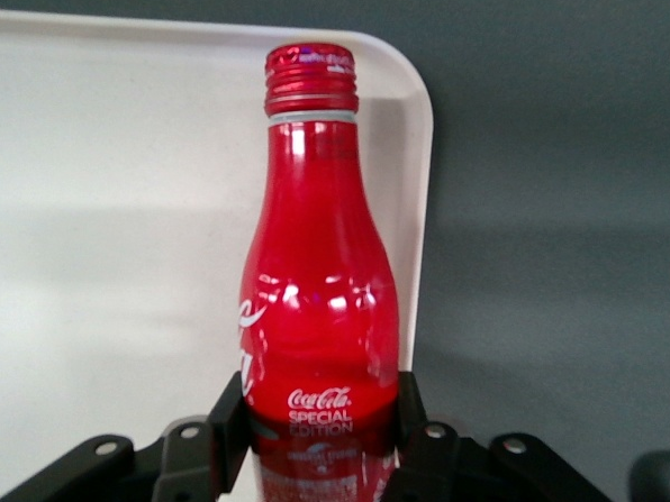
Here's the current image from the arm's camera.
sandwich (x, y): No sandwich in view.
distance the surface at x=524, y=238 to the surface at x=452, y=181: 39 mm.
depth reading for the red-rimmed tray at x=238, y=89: Can't see any red-rimmed tray.
camera depth of the surface at x=331, y=391: 120 mm.
tray position in the image: x=117, y=198
